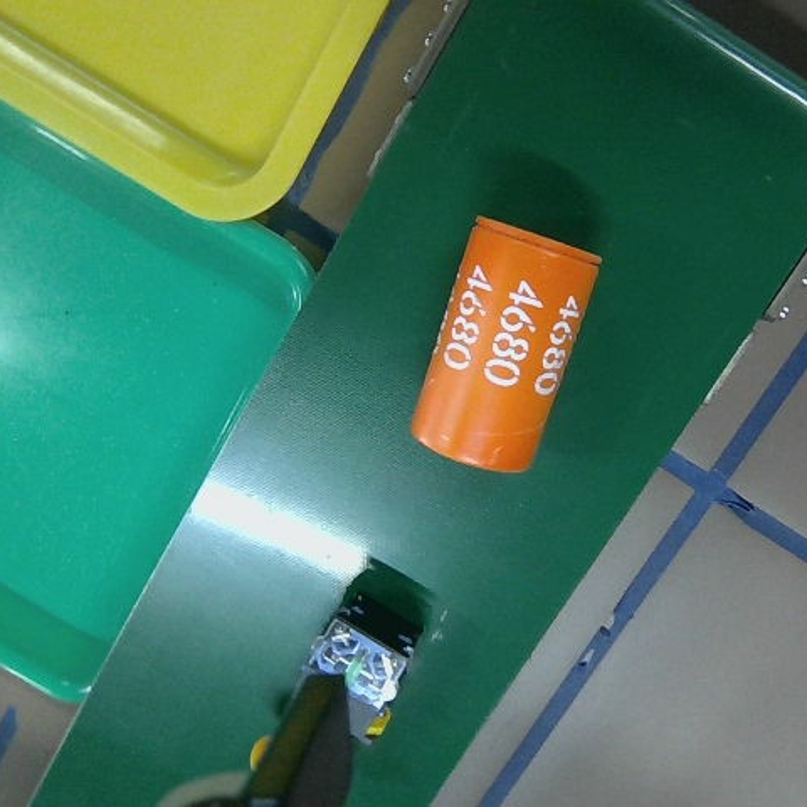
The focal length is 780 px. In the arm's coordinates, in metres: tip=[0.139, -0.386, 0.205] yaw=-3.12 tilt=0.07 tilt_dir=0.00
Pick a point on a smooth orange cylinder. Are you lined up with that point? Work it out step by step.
Smooth orange cylinder: at (525, 284)
Going straight down, the gripper lands at: (580, 510)
Error right in the picture ≈ -0.016 m
Error up in the picture ≈ 0.086 m
Picture right, in the arm's axes = (cos(yaw), sin(yaw)) = (cos(-3.12), sin(-3.12)) = (-1.000, -0.022)
Picture up, in the arm's axes = (-sin(yaw), cos(yaw)) = (0.022, -1.000)
Move = error right × picture right + error up × picture up = -0.016 × (-1.000, -0.022) + 0.086 × (0.022, -1.000) = (0.018, -0.086) m
Target = tip + move = (0.139, -0.386) + (0.018, -0.086) = (0.157, -0.472) m
Distance to move = √(0.018² + (-0.086)²) = 0.088 m
Lined up (within 0.02 m)? 0.088 ≥ 0.02, so no
